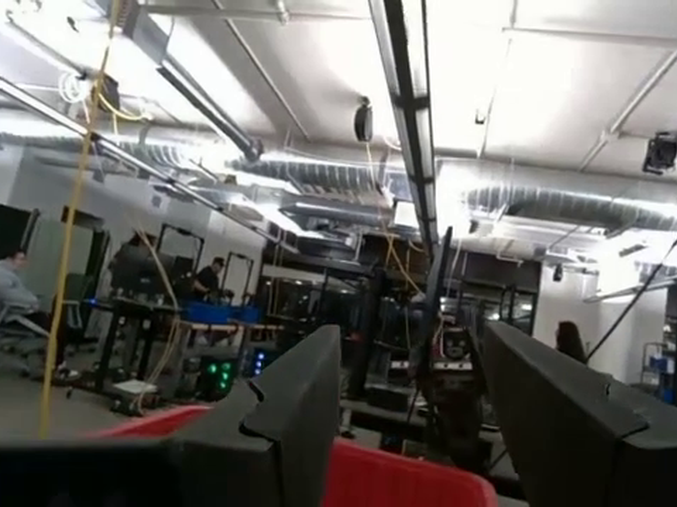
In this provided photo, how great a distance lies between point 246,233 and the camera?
19.119 ft

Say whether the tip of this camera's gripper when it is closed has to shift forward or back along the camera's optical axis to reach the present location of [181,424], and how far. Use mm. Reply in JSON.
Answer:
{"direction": "forward", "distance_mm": 485}

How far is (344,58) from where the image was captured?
11.047ft

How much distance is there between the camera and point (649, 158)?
3302 millimetres

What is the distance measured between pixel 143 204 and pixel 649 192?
17.937 feet

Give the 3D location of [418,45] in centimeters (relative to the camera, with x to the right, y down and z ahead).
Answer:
(34.3, -88.9, 193.6)

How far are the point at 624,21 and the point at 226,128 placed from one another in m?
3.274

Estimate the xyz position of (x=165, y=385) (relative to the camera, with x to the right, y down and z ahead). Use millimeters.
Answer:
(-1621, 1245, 4382)

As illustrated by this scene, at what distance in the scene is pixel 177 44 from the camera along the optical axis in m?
3.690

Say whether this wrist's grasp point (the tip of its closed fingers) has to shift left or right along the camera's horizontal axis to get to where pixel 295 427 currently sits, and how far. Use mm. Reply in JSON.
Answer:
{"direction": "left", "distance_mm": 23}

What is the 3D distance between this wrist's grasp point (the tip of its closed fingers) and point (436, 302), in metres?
1.213

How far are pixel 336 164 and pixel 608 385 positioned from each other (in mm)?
4583

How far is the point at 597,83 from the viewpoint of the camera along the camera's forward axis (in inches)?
115.25

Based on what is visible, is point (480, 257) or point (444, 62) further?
point (480, 257)

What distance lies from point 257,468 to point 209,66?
4278 millimetres

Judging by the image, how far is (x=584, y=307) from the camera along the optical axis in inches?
202.00

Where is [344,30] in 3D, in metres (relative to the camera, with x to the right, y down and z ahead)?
(0.047, -1.508, 3.088)

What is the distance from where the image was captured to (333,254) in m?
5.699

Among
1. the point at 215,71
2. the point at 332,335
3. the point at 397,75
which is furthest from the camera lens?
the point at 215,71

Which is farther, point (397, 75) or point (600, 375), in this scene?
point (397, 75)

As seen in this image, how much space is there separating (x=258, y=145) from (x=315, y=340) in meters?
4.893

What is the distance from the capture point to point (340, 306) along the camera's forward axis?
553.2cm

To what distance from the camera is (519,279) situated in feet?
17.493

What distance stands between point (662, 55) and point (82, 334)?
554.3 cm

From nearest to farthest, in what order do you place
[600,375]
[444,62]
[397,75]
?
[600,375] → [397,75] → [444,62]

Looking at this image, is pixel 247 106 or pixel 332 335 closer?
pixel 332 335

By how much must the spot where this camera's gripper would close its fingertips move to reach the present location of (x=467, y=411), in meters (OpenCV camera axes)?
(0.162, 0.200, 0.511)
